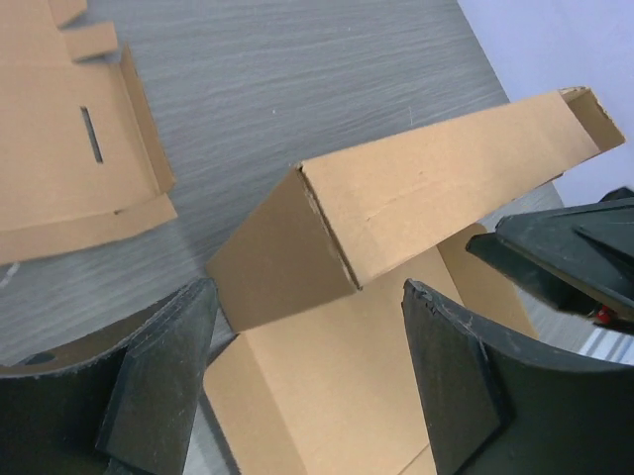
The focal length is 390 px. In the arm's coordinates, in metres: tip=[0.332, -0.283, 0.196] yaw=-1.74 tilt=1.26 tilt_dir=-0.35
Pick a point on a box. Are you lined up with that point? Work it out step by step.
Box: at (86, 180)
Spot straight below the gripper: (200, 332)
Gap right in the picture ≈ -0.094 m
Gap up in the picture ≈ 0.104 m
Picture right, in the arm's axes = (cos(yaw), sin(yaw)) = (cos(-1.74), sin(-1.74)) = (-0.168, -0.986)
Picture up, in the arm's axes = (-sin(yaw), cos(yaw)) = (0.986, -0.168)
Move = gap right × picture right + gap up × picture up = -0.094 × (-0.168, -0.986) + 0.104 × (0.986, -0.168) = (0.118, 0.075) m
Target = tip + move = (0.332, -0.283) + (0.118, 0.075) = (0.450, -0.208) m
Distance to move = √(0.118² + 0.075²) = 0.140 m
Lined up (within 0.02 m)? 0.140 ≥ 0.02, so no
